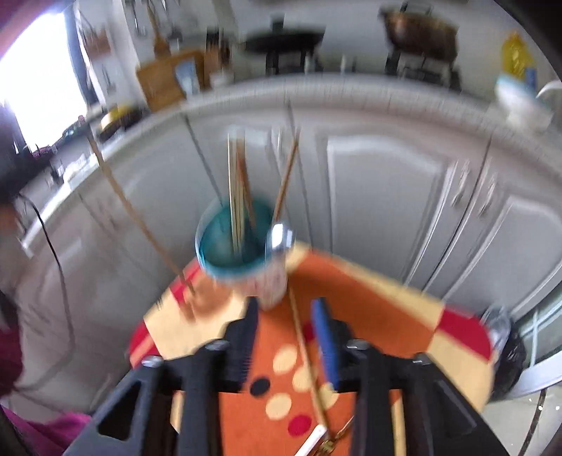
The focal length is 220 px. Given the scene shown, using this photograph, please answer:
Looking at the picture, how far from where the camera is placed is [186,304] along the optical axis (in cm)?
36.8

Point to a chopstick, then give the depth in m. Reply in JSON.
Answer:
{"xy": [307, 365], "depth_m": 0.265}

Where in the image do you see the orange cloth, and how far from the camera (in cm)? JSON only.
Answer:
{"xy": [369, 309], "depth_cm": 30.0}

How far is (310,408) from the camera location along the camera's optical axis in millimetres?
226

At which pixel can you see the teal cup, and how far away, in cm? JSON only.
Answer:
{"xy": [234, 246], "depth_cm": 32.2}

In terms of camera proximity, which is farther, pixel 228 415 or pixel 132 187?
pixel 132 187

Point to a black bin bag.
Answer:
(506, 354)

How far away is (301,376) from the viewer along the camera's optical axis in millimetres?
258

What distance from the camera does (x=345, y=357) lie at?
7.6 centimetres

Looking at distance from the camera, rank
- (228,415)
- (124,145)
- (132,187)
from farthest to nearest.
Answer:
1. (132,187)
2. (124,145)
3. (228,415)

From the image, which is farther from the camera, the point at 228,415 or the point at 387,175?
the point at 387,175

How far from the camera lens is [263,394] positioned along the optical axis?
0.249 m

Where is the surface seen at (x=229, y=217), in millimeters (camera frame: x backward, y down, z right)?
(-314, -47, -80)

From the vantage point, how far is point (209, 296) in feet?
1.218

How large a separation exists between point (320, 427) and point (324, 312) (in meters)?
0.222

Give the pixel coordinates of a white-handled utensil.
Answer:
(314,438)

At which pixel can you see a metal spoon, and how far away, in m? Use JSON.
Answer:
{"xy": [280, 237], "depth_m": 0.239}

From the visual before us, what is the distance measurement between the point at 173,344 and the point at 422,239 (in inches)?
24.31

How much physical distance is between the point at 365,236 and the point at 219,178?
598mm

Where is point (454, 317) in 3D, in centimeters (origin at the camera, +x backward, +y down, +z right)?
(-24.9, 10.8, 27.1)

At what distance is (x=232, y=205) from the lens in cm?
30.0

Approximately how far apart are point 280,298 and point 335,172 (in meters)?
0.346

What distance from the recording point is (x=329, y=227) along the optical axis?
676 millimetres
